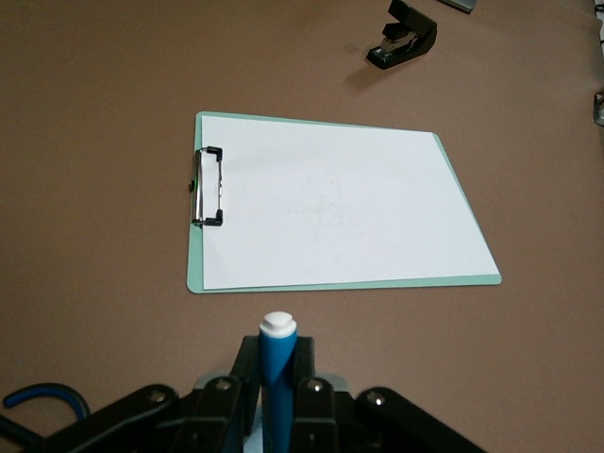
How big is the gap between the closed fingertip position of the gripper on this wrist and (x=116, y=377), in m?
0.15

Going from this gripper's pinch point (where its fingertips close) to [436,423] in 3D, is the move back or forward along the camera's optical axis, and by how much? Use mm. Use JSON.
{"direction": "back", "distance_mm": 63}

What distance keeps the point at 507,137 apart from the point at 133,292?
0.53m

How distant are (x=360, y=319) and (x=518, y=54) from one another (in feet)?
2.20

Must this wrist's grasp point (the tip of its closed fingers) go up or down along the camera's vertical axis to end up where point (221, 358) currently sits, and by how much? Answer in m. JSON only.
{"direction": "down", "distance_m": 0.038}

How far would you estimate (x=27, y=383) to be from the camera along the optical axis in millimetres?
238

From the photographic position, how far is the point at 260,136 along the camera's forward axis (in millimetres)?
412

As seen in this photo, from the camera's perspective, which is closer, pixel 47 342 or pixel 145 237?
pixel 47 342

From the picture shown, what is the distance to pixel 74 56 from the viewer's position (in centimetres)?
42.2

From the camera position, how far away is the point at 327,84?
50.1 centimetres

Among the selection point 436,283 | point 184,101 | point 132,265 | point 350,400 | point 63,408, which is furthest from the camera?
point 184,101

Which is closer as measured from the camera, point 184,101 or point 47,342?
point 47,342

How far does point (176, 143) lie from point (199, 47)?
0.18 meters

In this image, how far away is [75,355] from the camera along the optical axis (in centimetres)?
25.3

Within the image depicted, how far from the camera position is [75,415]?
0.766 ft

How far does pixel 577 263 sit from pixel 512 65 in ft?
1.40

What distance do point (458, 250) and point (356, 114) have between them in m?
0.22

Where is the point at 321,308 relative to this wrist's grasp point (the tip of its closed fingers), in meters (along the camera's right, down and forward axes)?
(0.025, 0.009, 0.150)

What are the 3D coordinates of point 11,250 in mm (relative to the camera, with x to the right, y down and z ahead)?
(-229, 17, 283)

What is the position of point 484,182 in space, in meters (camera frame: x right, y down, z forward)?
(0.227, -0.058, 0.458)

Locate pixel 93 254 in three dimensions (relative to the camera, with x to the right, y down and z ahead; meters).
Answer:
(-0.172, 0.021, 0.296)

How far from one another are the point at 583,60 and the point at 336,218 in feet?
2.45

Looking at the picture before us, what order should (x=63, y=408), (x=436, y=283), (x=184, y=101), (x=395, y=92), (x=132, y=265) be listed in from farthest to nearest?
(x=395, y=92), (x=184, y=101), (x=436, y=283), (x=132, y=265), (x=63, y=408)

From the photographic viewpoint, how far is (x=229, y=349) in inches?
10.95

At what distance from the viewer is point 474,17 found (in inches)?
29.55

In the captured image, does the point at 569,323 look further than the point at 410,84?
No

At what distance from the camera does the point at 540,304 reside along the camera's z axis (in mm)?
369
